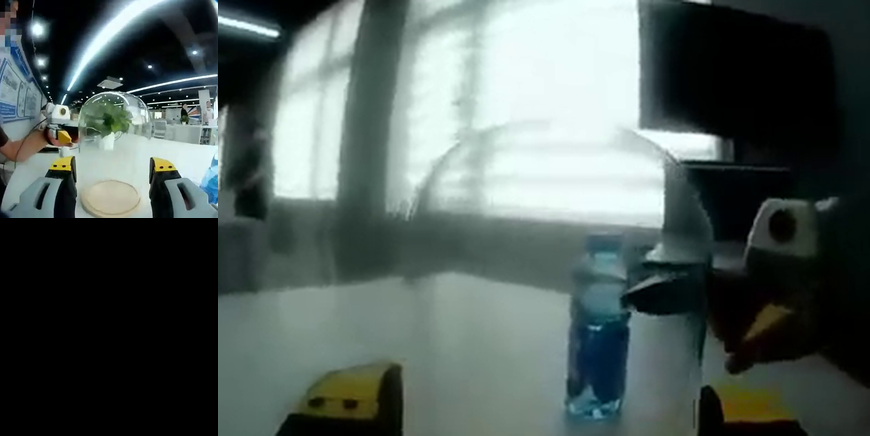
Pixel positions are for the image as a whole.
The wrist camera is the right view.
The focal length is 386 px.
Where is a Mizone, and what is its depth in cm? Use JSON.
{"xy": [597, 334], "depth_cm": 38.7}
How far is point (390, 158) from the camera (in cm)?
212.0
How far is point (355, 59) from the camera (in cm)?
238.1
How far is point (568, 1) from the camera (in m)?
1.56
